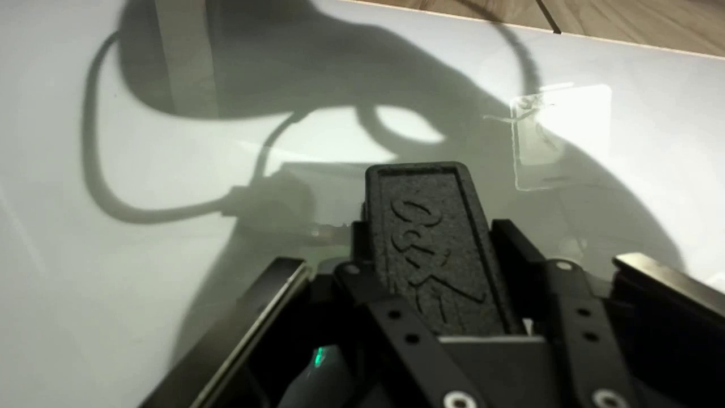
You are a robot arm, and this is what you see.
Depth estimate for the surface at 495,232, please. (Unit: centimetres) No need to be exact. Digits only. 16
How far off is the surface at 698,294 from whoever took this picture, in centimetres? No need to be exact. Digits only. 11
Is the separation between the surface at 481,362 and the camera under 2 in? No.
